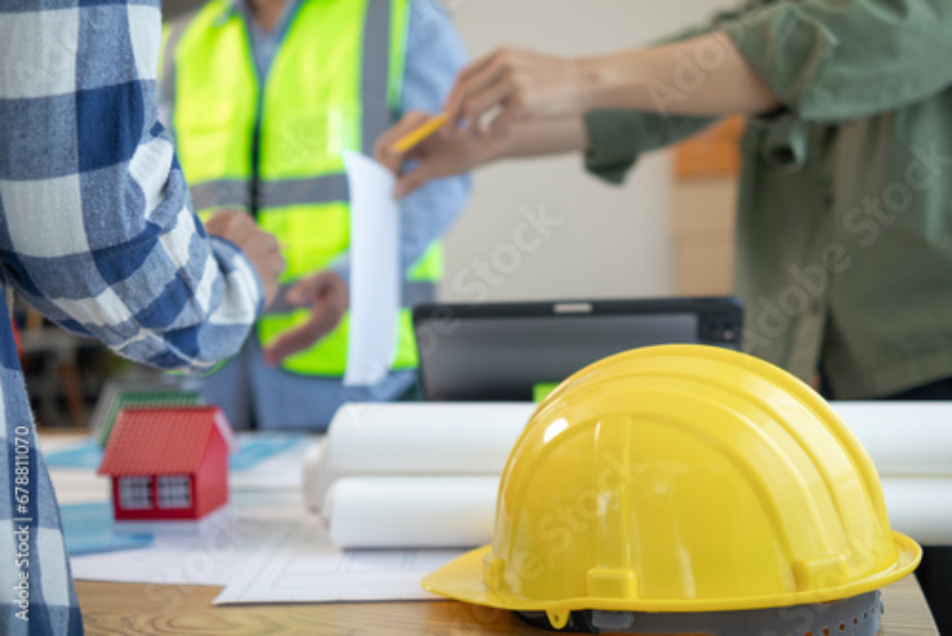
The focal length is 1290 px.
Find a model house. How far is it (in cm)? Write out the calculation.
Location: (168, 463)
Opposite edges: (113, 488), (231, 435)
Apparent size = √((231 - 113)² + (488 - 435)²) = 129 px
Physical size ≈ 9.5 cm
Distance from the camera = focal length · physical size / apparent size = 1290 · 9.5 / 129 = 95.0 cm
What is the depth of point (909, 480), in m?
0.854
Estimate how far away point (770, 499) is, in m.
0.696
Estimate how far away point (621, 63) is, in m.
1.101
